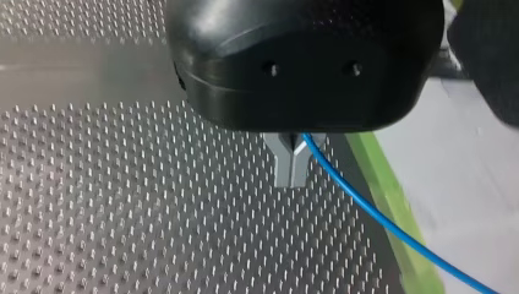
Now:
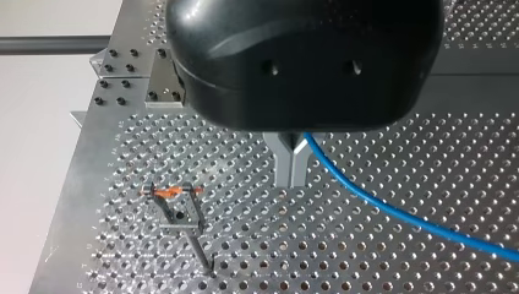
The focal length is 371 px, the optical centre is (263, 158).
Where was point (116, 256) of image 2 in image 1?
out of view
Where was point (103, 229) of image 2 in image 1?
out of view
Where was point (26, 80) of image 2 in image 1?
out of view
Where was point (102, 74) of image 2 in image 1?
out of view
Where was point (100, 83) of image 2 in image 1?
out of view
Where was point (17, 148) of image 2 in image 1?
out of view
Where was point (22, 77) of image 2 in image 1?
out of view
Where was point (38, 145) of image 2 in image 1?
out of view
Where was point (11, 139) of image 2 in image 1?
out of view
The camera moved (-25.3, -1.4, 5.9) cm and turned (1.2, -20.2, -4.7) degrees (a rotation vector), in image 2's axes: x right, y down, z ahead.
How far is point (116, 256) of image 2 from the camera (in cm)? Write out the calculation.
Same point in image 1: out of view, so can't triangulate
Depth ≈ 38.5 cm
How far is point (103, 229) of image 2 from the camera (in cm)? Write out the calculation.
Same point in image 1: out of view, so can't triangulate
Depth ≈ 40.0 cm
